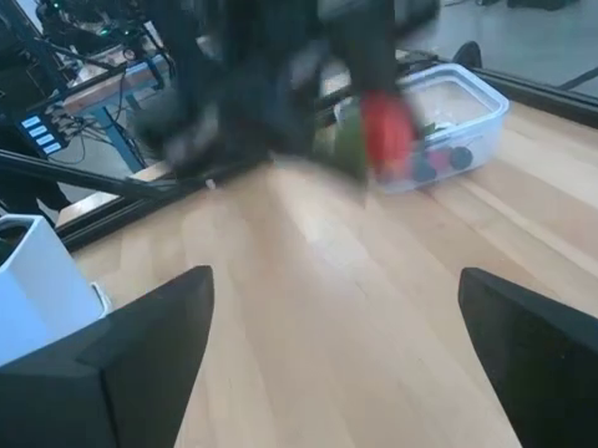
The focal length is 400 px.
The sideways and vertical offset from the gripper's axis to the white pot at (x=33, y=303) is 26 centimetres to the left and 14 centimetres down.
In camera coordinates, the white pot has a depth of 36 centimetres.
